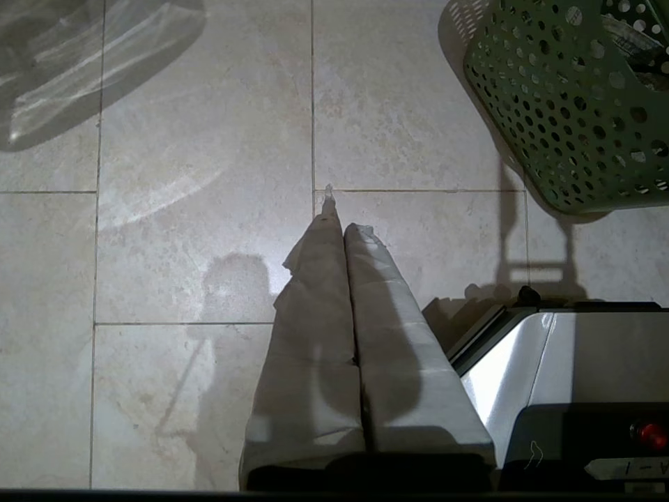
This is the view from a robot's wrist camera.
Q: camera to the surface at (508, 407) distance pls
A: ~44.2 cm
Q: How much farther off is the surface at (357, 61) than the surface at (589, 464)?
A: ~26.6 cm
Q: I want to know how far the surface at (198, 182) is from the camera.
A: ~67.9 cm
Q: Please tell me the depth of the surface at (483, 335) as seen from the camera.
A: ~45.8 cm
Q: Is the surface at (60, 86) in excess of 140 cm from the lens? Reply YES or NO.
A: NO
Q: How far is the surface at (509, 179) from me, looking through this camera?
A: ~72.3 cm
